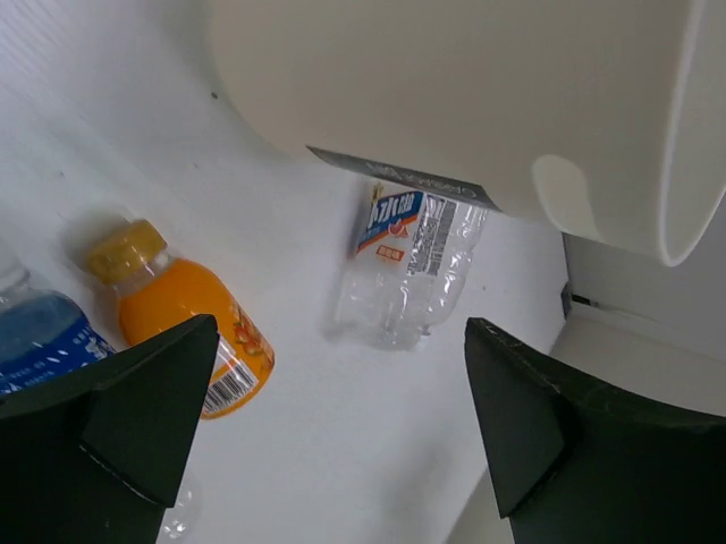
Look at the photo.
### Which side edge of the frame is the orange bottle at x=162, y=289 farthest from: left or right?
right

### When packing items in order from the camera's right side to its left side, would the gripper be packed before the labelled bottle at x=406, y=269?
no

